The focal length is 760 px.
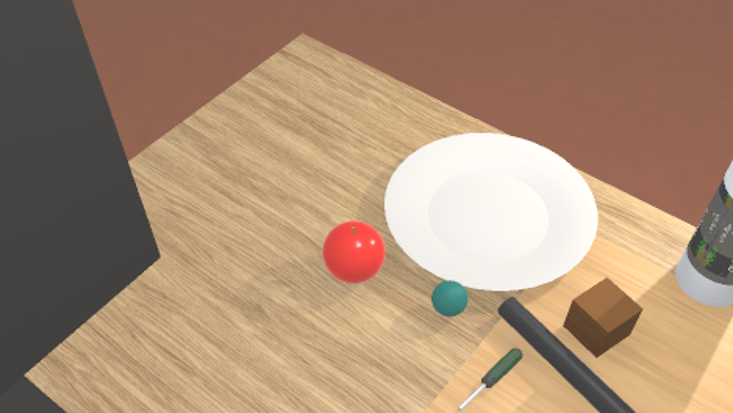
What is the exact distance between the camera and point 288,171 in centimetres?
99.2

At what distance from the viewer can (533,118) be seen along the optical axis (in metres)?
2.146

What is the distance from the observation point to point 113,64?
7.589 feet

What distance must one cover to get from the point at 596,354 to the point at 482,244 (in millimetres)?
183

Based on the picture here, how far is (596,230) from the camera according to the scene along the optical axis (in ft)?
2.940

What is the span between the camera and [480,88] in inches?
87.83

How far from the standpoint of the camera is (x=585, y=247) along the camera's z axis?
0.880 meters

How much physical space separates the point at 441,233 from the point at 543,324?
170 millimetres

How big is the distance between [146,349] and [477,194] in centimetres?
43.8

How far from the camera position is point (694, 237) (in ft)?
2.732

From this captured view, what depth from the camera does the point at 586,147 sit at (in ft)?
6.782

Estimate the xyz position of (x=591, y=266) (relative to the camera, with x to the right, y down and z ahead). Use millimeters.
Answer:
(259, 70, 888)

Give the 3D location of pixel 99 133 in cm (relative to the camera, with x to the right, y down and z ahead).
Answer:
(-22.1, -6.0, 63.2)

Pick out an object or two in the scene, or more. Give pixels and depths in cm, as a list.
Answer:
- cube [602, 316]: 78.2 cm
- screwdriver [497, 373]: 77.9 cm
